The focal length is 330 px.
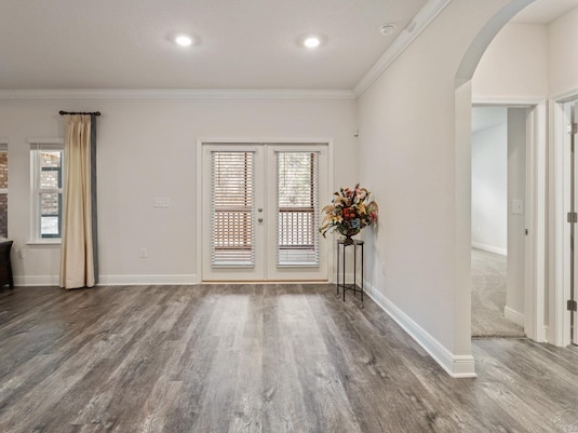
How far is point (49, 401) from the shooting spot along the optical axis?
1.92m

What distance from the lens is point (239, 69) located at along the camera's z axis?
12.6 ft

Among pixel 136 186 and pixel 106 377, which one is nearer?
pixel 106 377

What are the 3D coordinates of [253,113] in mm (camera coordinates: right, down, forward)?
(-515, -1457, 4683)

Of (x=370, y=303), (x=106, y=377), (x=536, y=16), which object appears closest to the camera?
(x=106, y=377)

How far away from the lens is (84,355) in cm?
250

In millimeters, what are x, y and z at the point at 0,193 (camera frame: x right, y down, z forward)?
(-4196, -330, 4571)

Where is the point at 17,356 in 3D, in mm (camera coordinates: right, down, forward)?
(-2107, 1090, 2454)

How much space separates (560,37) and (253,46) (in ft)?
8.53

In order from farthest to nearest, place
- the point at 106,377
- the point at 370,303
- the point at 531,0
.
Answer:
1. the point at 370,303
2. the point at 106,377
3. the point at 531,0

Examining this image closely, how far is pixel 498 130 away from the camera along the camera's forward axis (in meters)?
7.52

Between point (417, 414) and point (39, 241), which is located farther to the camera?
point (39, 241)

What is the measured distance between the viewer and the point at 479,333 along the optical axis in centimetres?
311

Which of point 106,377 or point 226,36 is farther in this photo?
point 226,36

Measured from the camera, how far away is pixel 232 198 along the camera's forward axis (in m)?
4.71

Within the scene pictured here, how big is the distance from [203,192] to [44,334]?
2474 mm

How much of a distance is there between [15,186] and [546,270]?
635 cm

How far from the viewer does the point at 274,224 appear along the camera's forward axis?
4.75 m

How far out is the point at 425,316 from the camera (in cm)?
280

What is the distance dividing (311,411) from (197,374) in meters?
0.85

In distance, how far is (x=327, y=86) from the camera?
4.55 meters

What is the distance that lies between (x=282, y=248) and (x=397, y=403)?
116 inches

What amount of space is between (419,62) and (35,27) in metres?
3.36
